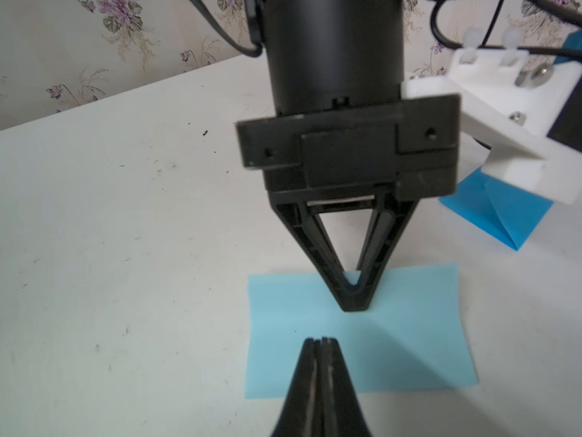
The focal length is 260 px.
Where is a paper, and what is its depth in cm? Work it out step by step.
Pixel: (401, 341)
Edges: (250, 338), (460, 325)
Size in pixels = sqrt((460 - 250)^2 + (338 - 325)^2) = 210 px
Physical size: about 12.4 cm
Depth = focal length * physical size / size in pixels = 260 * 12.4 / 210 = 15.4 cm
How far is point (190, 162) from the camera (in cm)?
29.1
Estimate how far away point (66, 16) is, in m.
0.42
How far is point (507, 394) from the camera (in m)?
0.13
